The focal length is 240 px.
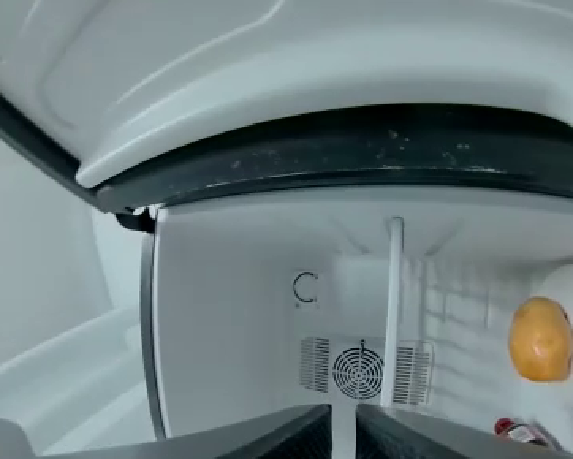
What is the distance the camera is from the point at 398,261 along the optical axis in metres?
0.140

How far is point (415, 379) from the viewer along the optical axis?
9.95 inches

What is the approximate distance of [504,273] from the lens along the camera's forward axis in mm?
225

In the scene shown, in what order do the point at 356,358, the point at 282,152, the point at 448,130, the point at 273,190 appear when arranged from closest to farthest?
the point at 448,130 → the point at 282,152 → the point at 273,190 → the point at 356,358

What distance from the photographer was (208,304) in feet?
0.814

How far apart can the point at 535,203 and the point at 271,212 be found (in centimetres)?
16.6

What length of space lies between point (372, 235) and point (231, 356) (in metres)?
0.220

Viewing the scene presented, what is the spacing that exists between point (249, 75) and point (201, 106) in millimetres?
20

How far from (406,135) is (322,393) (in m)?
0.368

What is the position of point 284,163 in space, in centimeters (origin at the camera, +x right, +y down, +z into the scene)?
(-0.1, -2.8, 10.4)

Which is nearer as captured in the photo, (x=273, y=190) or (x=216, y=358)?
(x=273, y=190)

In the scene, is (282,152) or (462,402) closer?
(282,152)

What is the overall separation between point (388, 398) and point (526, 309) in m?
0.183

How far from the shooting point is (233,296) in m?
0.283

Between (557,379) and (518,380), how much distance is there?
0.114 meters

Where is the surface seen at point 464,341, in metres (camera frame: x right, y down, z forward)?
(0.234, 0.141, 0.234)

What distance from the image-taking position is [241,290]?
0.296m

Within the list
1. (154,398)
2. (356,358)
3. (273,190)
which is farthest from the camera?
(356,358)

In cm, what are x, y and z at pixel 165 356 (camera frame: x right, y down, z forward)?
(-11.7, 10.9, 19.6)

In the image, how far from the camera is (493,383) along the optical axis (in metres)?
0.196

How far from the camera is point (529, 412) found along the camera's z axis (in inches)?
5.12

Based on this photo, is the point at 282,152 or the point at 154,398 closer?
the point at 282,152

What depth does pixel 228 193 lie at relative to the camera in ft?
0.563
